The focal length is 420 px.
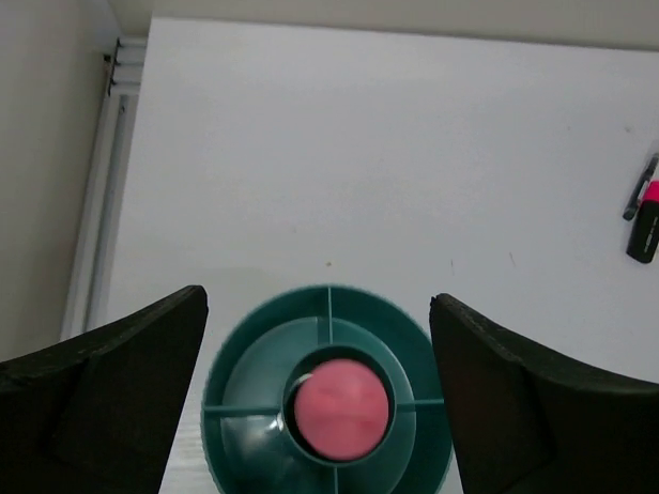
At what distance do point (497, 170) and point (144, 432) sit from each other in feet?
1.442

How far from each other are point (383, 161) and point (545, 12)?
30.9 centimetres

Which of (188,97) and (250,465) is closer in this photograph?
(250,465)

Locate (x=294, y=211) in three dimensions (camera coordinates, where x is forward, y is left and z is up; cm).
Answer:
(40.1, 3.3, 3.4)

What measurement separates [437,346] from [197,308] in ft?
0.272

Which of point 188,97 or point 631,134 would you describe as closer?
point 188,97

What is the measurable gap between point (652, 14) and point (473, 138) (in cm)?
31.7

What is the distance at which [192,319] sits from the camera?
139 mm

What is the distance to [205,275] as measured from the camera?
36.2cm

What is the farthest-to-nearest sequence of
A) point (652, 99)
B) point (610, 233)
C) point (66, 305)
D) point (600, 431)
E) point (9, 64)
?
point (652, 99) > point (610, 233) > point (66, 305) > point (9, 64) > point (600, 431)

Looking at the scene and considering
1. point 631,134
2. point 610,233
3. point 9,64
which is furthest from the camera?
point 631,134

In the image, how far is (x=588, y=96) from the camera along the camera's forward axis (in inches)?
20.81

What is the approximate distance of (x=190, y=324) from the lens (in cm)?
13.7

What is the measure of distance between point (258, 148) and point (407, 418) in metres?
0.291

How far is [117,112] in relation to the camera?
0.451 meters

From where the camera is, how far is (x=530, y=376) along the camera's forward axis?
7.5 cm

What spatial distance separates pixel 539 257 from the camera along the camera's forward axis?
41.4 centimetres

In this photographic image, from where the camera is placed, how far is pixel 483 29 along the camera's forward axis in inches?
21.40

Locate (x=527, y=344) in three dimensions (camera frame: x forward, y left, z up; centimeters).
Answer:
(9.5, -4.5, -2.2)

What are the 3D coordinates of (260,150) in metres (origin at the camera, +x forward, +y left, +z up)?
(0.428, 0.070, 0.098)

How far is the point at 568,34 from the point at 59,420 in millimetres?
687

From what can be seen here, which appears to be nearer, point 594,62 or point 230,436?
point 230,436

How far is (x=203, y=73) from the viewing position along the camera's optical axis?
0.465 meters
